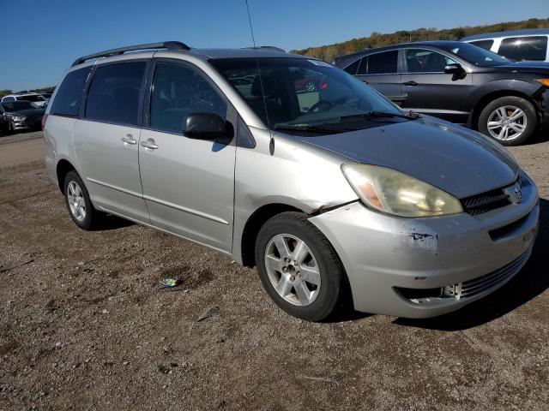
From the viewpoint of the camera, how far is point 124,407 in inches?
88.3

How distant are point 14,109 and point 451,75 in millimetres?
19798

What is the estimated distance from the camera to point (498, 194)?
2625mm

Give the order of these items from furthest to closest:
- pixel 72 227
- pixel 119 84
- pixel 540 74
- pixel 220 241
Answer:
1. pixel 540 74
2. pixel 72 227
3. pixel 119 84
4. pixel 220 241

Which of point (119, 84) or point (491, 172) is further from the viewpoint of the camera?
point (119, 84)

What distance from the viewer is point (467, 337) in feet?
8.38

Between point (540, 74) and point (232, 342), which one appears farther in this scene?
point (540, 74)

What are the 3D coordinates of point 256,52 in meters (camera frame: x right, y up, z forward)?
(-0.15, 1.26, 3.78)

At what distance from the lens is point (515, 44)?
363 inches

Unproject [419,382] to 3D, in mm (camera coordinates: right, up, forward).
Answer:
(711, -871, 2248)

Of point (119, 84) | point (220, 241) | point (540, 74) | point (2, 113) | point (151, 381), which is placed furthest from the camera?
point (2, 113)

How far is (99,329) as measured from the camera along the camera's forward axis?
2.95m

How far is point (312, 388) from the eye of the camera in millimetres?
2273

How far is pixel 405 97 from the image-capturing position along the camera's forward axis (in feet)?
25.5

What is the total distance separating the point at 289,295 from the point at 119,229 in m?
2.63

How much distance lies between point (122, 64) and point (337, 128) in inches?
87.4

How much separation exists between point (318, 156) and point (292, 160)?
0.17 metres

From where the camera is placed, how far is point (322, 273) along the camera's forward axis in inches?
102

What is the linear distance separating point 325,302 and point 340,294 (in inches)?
4.4

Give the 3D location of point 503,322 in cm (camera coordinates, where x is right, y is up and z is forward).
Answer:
(134, -68, 266)

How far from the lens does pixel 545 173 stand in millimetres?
5488

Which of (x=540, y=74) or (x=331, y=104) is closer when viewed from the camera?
(x=331, y=104)

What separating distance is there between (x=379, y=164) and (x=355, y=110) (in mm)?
1074
